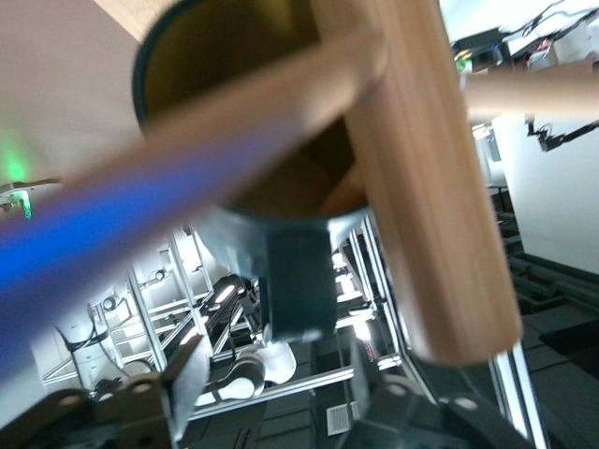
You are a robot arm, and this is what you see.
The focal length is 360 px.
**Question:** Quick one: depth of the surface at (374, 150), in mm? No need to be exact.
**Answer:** 74 millimetres

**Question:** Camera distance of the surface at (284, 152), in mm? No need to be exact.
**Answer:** 71 millimetres

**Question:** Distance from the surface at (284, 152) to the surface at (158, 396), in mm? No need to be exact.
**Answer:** 89 millimetres

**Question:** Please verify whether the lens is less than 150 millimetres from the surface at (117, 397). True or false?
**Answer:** true

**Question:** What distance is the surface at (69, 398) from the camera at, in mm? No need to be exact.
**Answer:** 107 millimetres

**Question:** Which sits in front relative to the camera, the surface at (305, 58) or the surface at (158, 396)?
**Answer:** the surface at (305, 58)

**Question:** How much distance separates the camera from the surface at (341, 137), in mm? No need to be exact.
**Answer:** 120 millimetres

